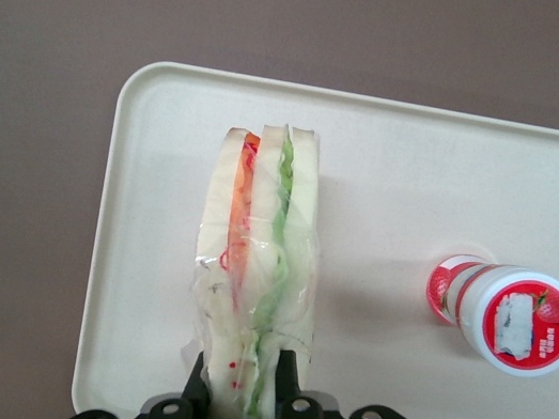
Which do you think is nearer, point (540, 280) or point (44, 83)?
point (540, 280)

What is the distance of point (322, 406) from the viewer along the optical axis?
4.47 inches

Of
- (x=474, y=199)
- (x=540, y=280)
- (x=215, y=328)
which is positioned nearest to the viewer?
(x=215, y=328)

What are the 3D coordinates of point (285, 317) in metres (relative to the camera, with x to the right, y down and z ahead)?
(0.002, 0.041, 0.157)

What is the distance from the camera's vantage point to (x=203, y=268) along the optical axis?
0.535ft

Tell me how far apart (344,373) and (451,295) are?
0.097 metres

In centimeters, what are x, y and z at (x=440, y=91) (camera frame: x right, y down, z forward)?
(11.1, -8.1, 28.8)

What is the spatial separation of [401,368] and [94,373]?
0.716ft

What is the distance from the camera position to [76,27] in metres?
0.292

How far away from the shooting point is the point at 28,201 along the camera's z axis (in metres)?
0.295

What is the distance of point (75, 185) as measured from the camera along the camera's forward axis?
294 millimetres

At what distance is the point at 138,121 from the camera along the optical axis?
289 mm

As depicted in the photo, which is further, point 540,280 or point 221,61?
point 221,61

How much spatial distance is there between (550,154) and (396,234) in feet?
0.389

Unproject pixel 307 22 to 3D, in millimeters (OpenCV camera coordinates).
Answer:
(19, -128, 289)

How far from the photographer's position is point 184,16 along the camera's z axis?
0.291 m

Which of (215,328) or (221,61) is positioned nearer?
(215,328)

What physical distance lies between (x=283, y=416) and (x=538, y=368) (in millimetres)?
161

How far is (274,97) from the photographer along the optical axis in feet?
0.944

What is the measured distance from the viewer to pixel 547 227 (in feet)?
0.938

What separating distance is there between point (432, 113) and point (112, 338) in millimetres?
272

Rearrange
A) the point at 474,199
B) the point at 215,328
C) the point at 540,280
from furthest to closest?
the point at 474,199 → the point at 540,280 → the point at 215,328

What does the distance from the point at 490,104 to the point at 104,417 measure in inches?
11.48
